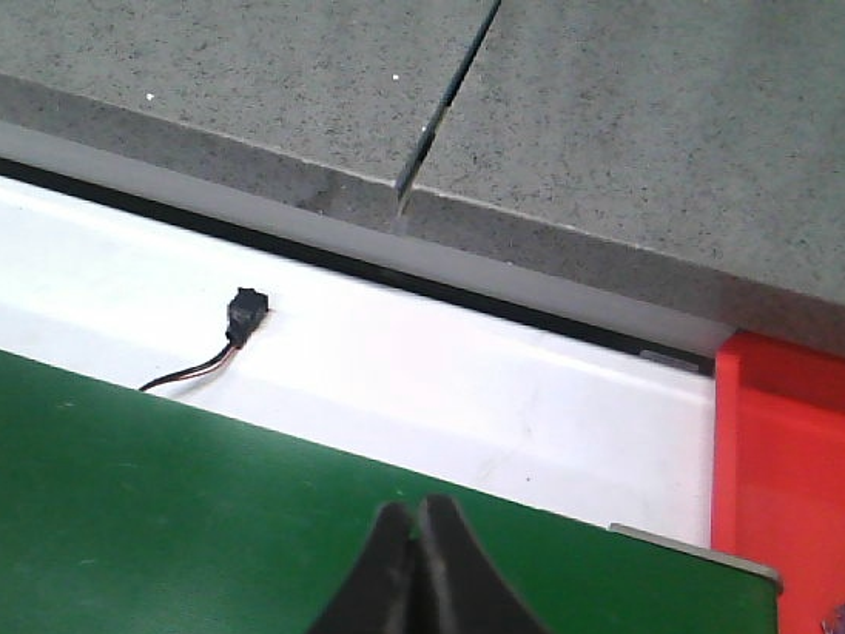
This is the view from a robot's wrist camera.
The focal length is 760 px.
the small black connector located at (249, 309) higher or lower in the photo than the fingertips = Higher
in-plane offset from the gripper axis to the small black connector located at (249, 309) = Left: 10.9 cm; down: 7.4 cm
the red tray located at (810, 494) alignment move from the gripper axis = Right: 23.1 cm; down: 16.5 cm
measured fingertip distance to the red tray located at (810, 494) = 41.1 cm
